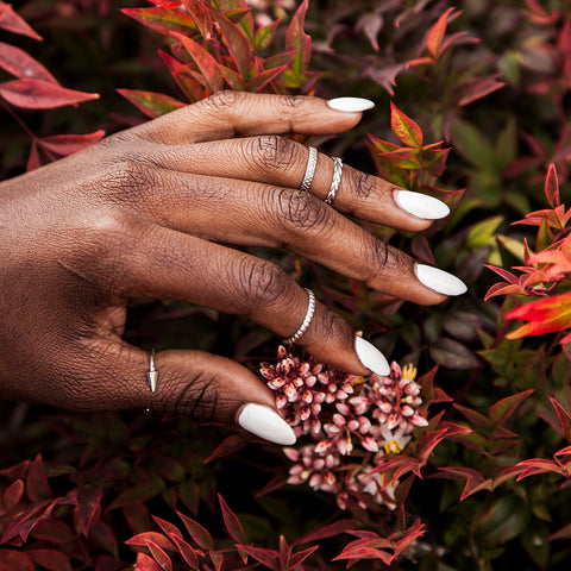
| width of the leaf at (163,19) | 9 millimetres |
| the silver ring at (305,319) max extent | 19 millimetres |
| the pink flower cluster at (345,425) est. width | 60 millimetres |
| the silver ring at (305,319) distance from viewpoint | 290 millimetres |
